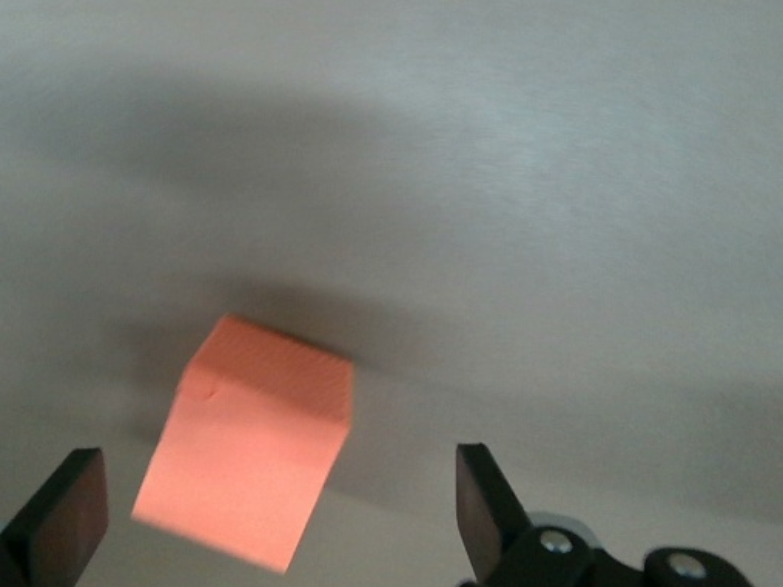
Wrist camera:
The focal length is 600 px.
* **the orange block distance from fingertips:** 38 mm
